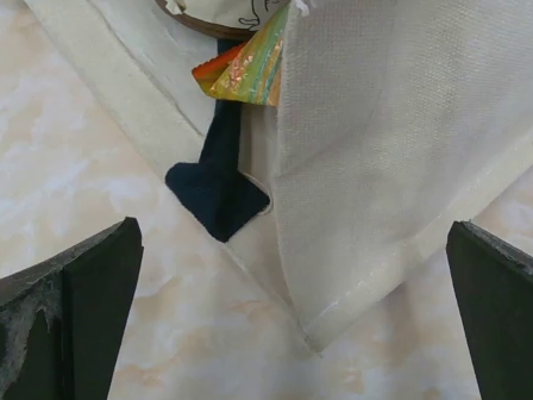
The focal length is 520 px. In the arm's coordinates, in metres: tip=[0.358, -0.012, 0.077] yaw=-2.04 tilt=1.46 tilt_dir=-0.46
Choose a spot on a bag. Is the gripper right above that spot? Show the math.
Bag: pixel (294, 232)
Spot straight below the gripper: (294, 235)
Gap right in the image ≈ 0.001 m
Gap up in the image ≈ -0.002 m
Image right, in the arm's axes = (cos(yaw), sin(yaw)) = (cos(-2.04), sin(-2.04)) = (-0.452, -0.892)
Image up, in the arm's axes = (-sin(yaw), cos(yaw)) = (0.892, -0.452)
Move = gap right * image right + gap up * image up = 0.001 * (-0.452, -0.892) + (-0.002) * (0.892, -0.452) = (-0.002, 0.000) m
Target = tip + move = (0.358, -0.012) + (-0.002, 0.000) = (0.356, -0.012) m
Length of the move = sqrt((-0.002)^2 + 0.000^2) = 0.002 m
Lined up (within 0.02 m)? 0.002 < 0.02, so yes
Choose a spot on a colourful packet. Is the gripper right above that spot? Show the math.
Colourful packet: pixel (250, 66)
Spot straight below the gripper: (294, 235)
Gap right in the image ≈ -0.020 m
Gap up in the image ≈ 0.081 m
Image right, in the arm's axes = (cos(yaw), sin(yaw)) = (cos(-2.04), sin(-2.04)) = (-0.452, -0.892)
Image up, in the arm's axes = (-sin(yaw), cos(yaw)) = (0.892, -0.452)
Move = gap right * image right + gap up * image up = -0.020 * (-0.452, -0.892) + 0.081 * (0.892, -0.452) = (0.081, -0.019) m
Target = tip + move = (0.358, -0.012) + (0.081, -0.019) = (0.439, -0.031) m
Length of the move = sqrt(0.081^2 + (-0.019)^2) = 0.083 m
Lined up (within 0.02 m)? 0.083 >= 0.02, so no
